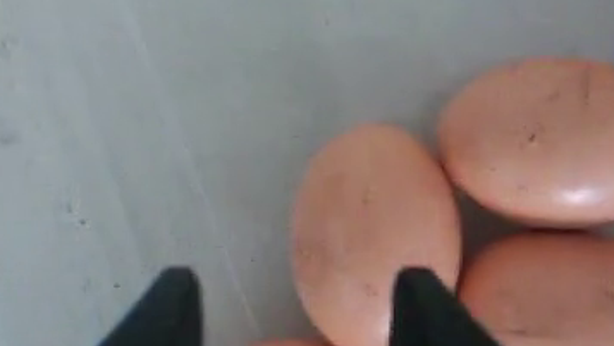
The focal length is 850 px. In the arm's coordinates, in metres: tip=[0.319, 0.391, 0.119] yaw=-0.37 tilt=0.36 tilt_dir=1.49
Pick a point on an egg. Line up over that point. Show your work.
Egg: pixel (377, 210)
Going straight down, the gripper lands at: (329, 236)
Offset right in the picture ≈ 0.011 m
Offset up in the picture ≈ 0.007 m
Picture right, in the arm's axes = (cos(yaw), sin(yaw)) = (cos(-0.37), sin(-0.37)) = (0.932, -0.362)
Picture up, in the arm's axes = (-sin(yaw), cos(yaw)) = (0.362, 0.932)
Move = offset right · picture right + offset up · picture up = 0.011 · (0.932, -0.362) + 0.007 · (0.362, 0.932) = (0.013, 0.003) m
Goal = tip + move = (0.319, 0.391) + (0.013, 0.003) = (0.332, 0.394) m
Length of the move = √(0.013² + 0.003²) = 0.013 m
Lined up already (within 0.02 m)? 0.013 < 0.02, so yes
